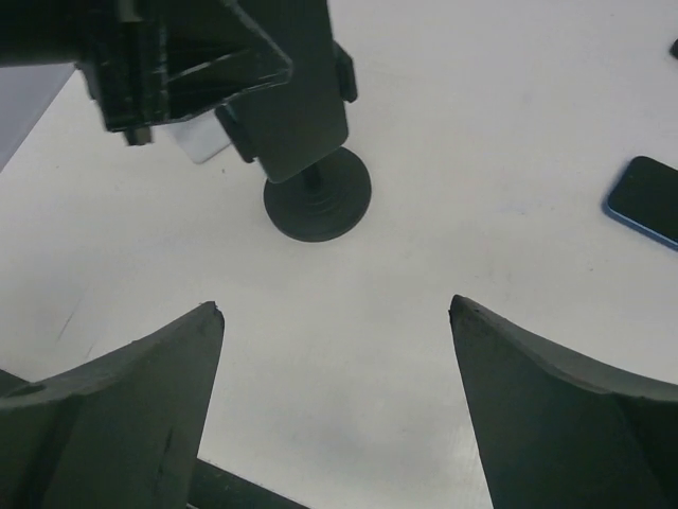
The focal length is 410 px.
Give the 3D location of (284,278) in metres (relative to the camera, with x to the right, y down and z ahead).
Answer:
(-0.054, 0.018, 0.402)

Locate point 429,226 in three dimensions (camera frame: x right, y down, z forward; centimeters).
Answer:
(8.7, -3.3, 40.1)

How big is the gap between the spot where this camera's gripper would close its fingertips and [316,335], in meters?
0.232

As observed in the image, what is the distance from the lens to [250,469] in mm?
340

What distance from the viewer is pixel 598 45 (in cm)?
45.8

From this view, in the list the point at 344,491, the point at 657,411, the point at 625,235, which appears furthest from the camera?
the point at 625,235

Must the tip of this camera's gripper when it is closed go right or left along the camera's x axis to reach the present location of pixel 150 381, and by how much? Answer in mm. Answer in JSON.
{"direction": "left", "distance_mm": 41}

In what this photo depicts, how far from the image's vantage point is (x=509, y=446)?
10.0 cm

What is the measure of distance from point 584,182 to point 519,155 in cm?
6.6

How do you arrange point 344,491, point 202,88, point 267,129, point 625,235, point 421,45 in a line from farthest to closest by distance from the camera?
point 421,45, point 625,235, point 344,491, point 267,129, point 202,88

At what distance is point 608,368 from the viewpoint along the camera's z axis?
0.085m

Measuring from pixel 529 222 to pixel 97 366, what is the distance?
383 mm

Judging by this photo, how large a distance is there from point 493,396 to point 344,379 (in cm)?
25.9

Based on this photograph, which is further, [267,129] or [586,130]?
[586,130]

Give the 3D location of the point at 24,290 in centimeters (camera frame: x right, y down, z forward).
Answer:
(-34.1, 3.2, 44.2)

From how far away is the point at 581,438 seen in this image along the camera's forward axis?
0.228 ft

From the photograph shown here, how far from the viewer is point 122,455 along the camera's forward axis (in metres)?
0.081

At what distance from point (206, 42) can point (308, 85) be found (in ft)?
0.225

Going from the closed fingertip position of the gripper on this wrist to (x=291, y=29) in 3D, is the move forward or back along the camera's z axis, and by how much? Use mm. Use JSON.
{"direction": "forward", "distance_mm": 54}

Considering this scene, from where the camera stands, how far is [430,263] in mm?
387

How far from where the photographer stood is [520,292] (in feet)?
1.195

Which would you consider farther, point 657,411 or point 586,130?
point 586,130

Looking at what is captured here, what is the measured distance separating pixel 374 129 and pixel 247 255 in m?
0.195

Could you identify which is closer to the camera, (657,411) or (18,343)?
(657,411)

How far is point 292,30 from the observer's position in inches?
8.04

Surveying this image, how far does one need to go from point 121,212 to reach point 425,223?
33.5cm

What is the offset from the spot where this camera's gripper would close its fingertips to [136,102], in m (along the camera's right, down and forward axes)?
(-0.081, -0.081, 0.015)
